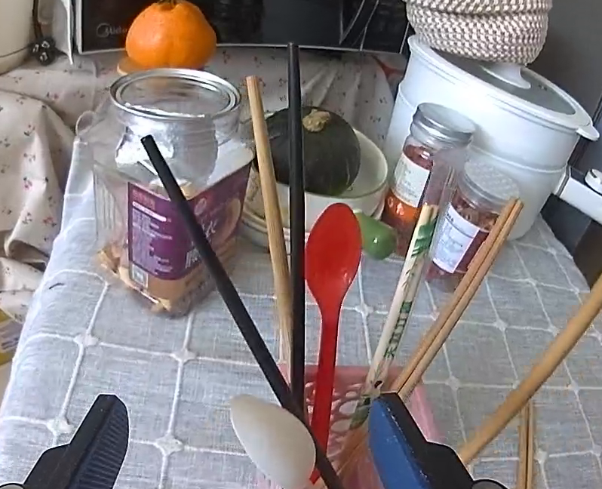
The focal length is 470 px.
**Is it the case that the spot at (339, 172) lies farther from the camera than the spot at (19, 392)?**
yes

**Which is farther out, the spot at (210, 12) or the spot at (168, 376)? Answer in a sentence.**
Of the spot at (210, 12) and the spot at (168, 376), the more remote from the camera is the spot at (210, 12).

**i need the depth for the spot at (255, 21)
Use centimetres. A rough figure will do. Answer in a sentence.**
The distance from the camera to the spot at (255, 21) is 52 centimetres.

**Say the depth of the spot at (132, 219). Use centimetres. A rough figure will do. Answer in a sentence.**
From where the picture was taken, the spot at (132, 219) is about 29 centimetres away.

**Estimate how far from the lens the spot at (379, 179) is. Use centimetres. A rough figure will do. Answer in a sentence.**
The spot at (379, 179) is at a depth of 44 centimetres.

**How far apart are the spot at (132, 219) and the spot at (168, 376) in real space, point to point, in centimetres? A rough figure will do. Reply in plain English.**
Straight-line distance, the spot at (132, 219) to the spot at (168, 376): 11 centimetres.

